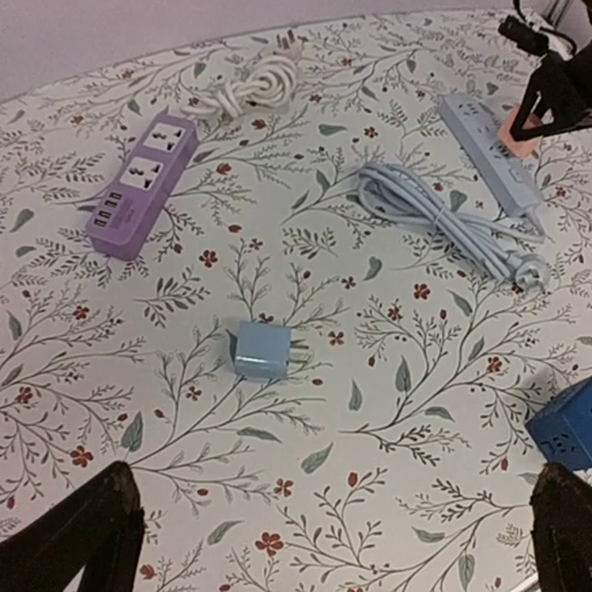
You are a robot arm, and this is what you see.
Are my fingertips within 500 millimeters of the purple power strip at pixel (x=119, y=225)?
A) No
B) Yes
B
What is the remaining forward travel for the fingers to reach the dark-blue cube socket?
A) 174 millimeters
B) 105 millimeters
A
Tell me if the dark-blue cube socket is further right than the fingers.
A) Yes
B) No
A
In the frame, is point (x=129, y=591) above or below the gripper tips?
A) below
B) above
A
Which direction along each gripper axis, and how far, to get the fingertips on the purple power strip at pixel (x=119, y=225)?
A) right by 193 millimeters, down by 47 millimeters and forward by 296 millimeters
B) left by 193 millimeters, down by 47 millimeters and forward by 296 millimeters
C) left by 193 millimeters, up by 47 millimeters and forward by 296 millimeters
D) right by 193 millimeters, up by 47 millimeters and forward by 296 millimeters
B
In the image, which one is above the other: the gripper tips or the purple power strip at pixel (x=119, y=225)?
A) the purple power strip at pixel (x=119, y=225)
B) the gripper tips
A
